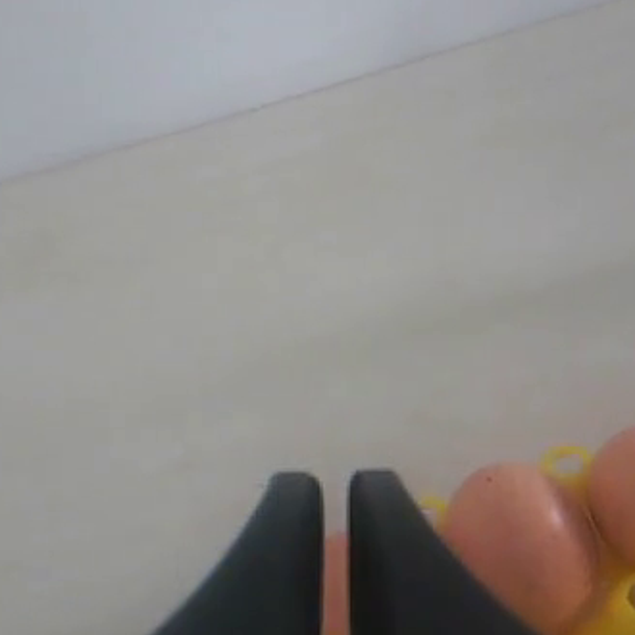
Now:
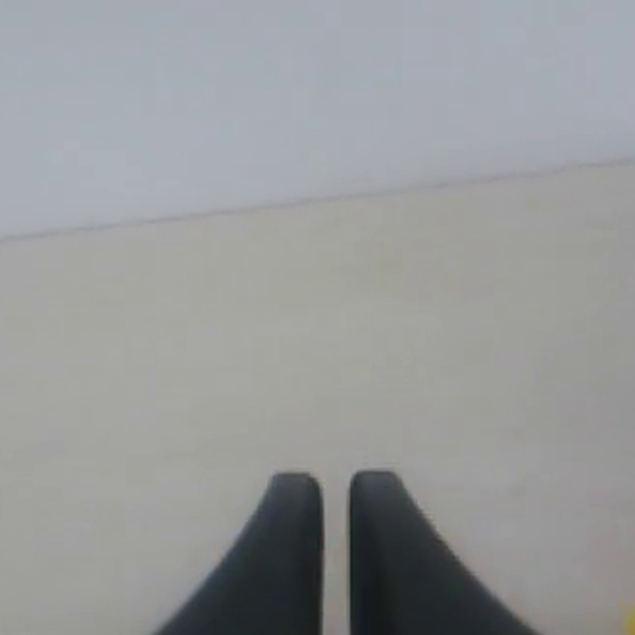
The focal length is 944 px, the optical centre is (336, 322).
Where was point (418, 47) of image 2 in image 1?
[11, 21]
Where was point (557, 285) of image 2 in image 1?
[202, 246]
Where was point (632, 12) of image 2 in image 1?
out of view
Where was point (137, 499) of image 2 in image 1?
out of view
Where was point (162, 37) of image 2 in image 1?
out of view
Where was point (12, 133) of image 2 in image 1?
out of view
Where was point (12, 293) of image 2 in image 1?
out of view
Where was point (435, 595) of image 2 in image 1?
on the gripper
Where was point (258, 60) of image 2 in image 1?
out of view
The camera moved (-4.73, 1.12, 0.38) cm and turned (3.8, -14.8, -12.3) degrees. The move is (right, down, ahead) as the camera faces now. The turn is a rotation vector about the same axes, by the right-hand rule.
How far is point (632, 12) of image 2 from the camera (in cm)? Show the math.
Match in image 1: out of view, so can't triangulate
Depth by eye ≈ 48.6 cm
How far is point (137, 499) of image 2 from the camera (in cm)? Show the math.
Match in image 1: out of view, so can't triangulate
Depth by eye ≈ 42.3 cm
